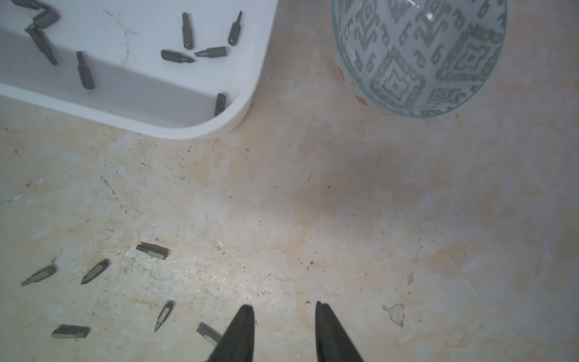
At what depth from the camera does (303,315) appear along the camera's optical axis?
193 mm

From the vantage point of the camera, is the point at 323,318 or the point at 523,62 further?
the point at 523,62

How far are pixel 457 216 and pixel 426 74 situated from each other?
13.0cm

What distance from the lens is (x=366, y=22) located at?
6.54 inches

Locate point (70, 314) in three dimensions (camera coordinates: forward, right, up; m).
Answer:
(0.173, -0.185, -0.100)

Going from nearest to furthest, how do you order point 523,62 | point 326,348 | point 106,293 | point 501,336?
point 326,348, point 106,293, point 523,62, point 501,336

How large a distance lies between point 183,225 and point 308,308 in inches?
5.34

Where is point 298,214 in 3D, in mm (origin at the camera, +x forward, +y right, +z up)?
(185, 12, -22)

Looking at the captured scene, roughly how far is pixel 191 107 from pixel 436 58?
0.672 feet

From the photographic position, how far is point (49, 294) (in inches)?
6.72

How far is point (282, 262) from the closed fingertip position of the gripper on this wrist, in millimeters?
94

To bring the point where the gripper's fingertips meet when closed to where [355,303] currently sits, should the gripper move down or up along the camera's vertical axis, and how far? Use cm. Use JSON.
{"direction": "down", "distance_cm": 5.2}

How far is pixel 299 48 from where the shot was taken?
175 mm

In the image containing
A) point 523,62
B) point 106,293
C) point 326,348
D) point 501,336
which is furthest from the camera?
point 501,336

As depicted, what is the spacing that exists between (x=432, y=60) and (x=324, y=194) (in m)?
0.136

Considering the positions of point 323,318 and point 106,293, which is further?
point 106,293

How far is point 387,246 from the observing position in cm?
19.6

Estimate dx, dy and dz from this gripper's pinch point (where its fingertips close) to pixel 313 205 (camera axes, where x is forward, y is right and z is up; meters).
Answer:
(0.091, 0.020, 0.037)

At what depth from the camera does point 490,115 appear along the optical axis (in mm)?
196

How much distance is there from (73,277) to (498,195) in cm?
40.0

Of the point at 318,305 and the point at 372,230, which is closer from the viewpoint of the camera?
the point at 318,305

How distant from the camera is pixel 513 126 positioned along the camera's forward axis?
7.85 inches

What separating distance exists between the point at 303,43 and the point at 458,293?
0.892ft

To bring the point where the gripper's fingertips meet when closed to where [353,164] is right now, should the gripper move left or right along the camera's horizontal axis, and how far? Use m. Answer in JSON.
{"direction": "right", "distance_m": 0.057}

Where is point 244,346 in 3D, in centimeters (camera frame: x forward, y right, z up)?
(7.3, -1.5, -5.3)

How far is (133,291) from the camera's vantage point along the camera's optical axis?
0.580ft

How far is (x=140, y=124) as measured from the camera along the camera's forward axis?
4.27 inches
